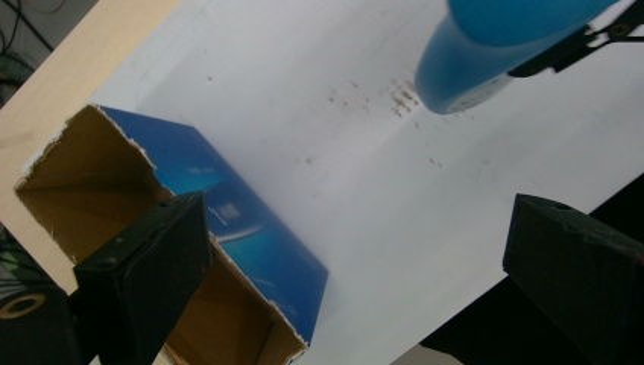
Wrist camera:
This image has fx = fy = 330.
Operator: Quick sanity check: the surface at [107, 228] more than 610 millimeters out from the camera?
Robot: no
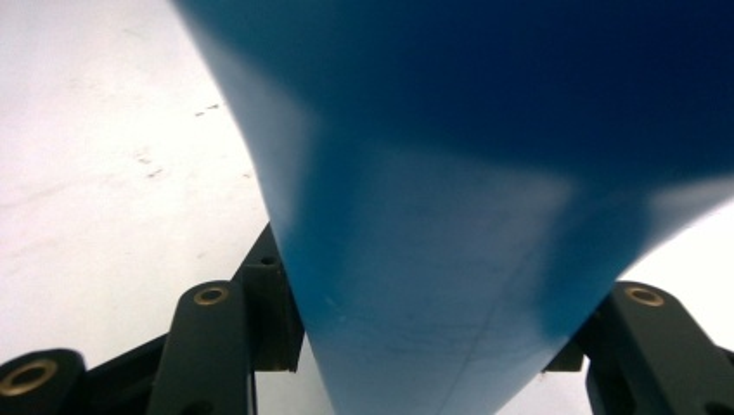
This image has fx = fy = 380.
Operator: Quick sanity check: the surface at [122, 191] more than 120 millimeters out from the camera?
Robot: yes
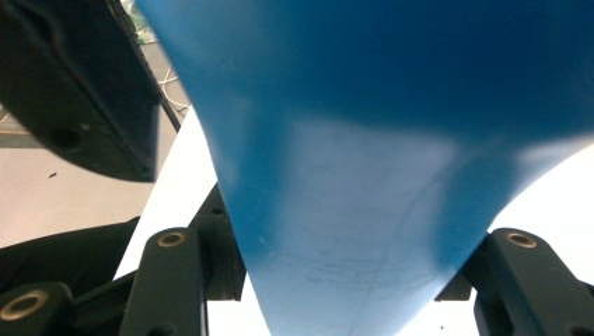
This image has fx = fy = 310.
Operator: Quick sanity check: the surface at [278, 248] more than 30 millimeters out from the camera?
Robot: yes
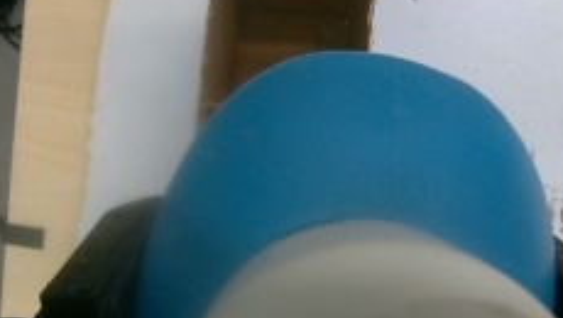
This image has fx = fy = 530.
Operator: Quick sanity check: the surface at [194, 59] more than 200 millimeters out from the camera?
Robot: yes
